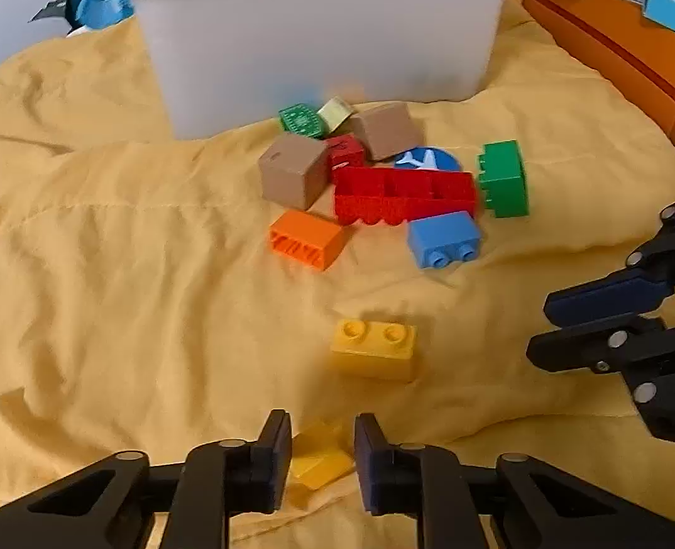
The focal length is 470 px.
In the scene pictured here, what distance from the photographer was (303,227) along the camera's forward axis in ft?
0.720

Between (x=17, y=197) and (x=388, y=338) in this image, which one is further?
(x=17, y=197)

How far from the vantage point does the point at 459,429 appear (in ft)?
0.531

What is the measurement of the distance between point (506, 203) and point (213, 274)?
15.3 centimetres

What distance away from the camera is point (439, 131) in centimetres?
29.1

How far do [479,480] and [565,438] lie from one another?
91mm

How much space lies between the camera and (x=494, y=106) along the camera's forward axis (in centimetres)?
31.0

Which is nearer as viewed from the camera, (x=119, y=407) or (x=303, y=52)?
(x=119, y=407)

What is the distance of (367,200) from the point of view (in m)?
0.226

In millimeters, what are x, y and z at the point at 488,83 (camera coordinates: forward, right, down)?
(344, 121, -155)

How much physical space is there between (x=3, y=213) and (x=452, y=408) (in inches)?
11.34

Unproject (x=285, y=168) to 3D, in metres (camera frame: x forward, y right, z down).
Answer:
(0.232, -0.026, -0.054)

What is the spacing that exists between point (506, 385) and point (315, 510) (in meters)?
0.089

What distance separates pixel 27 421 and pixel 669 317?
0.299 metres

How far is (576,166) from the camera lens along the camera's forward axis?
27.0 cm

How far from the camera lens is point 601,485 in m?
0.142

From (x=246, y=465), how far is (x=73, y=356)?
13.0 centimetres

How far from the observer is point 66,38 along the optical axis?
0.403 m

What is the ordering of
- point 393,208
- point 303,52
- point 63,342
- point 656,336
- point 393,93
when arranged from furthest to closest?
point 393,93, point 303,52, point 393,208, point 63,342, point 656,336

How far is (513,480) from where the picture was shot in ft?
0.268

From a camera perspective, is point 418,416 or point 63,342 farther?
point 63,342

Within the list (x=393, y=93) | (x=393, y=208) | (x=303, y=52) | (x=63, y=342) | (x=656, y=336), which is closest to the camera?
(x=656, y=336)

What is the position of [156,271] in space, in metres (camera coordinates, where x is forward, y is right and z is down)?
(0.218, -0.088, -0.003)
